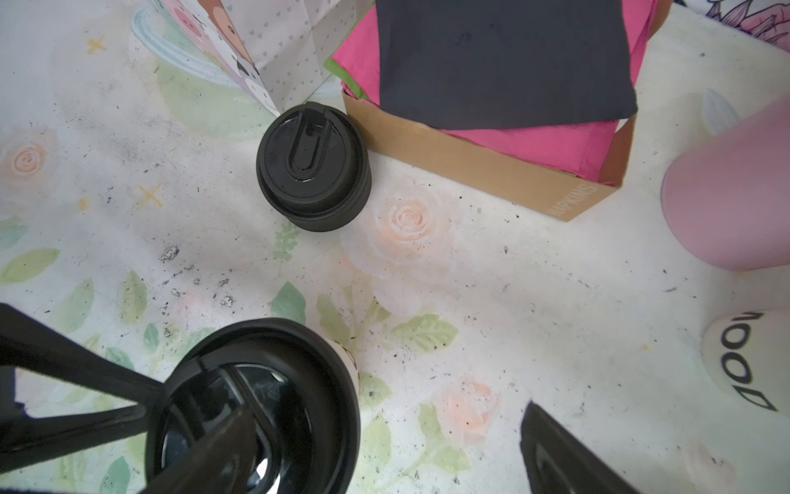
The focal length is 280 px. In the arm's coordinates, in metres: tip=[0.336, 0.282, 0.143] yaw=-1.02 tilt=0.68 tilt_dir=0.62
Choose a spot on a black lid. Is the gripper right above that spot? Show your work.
Black lid: at (264, 366)
Where the gripper would land: (397, 362)
Offset right in the image ≈ -0.054 m
Offset up in the image ≈ 0.012 m
Image right, in the arm's axes = (cos(yaw), sin(yaw)) = (cos(-1.02), sin(-1.02)) = (0.523, -0.852)
Image up, in the arm's axes = (-sin(yaw), cos(yaw)) = (0.852, 0.523)
Move = offset right × image right + offset up × image up = -0.054 × (0.523, -0.852) + 0.012 × (0.852, 0.523) = (-0.018, 0.052) m
New position = tip + move = (0.336, 0.282) + (-0.018, 0.052) = (0.318, 0.334) m
Distance to move = √((-0.018)² + 0.052²) = 0.055 m
Lined up (within 0.02 m)? 0.055 ≥ 0.02, so no
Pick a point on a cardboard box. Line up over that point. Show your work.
Cardboard box: at (544, 189)
Where the gripper would land: (397, 362)
Offset right in the image ≈ 0.111 m
Offset up in the image ≈ 0.122 m
Image right, in the arm's axes = (cos(yaw), sin(yaw)) = (cos(-1.02), sin(-1.02)) = (0.523, -0.852)
Image up, in the arm's axes = (-sin(yaw), cos(yaw)) = (0.852, 0.523)
Move = offset right × image right + offset up × image up = 0.111 × (0.523, -0.852) + 0.122 × (0.852, 0.523) = (0.162, -0.031) m
New position = tip + move = (0.336, 0.282) + (0.162, -0.031) = (0.498, 0.251) m
Distance to move = √(0.162² + (-0.031)²) = 0.165 m
Lined up before the move (within 0.02 m)? 0.165 ≥ 0.02, so no
